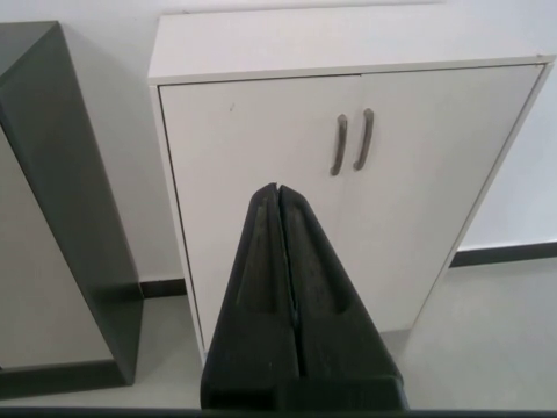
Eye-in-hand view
Prompt: Checking: how far is the spot at (x=385, y=58) from my camera right now?
Response: 487 millimetres

Prompt: What's the z-distance of the cabinet at pixel (x=260, y=174) from the camera?
Response: 545 millimetres

Prompt: Guess how far the spot at (x=201, y=331) is from the lens.
Response: 796 millimetres

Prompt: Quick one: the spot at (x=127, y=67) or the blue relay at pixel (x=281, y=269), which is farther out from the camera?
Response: Not found

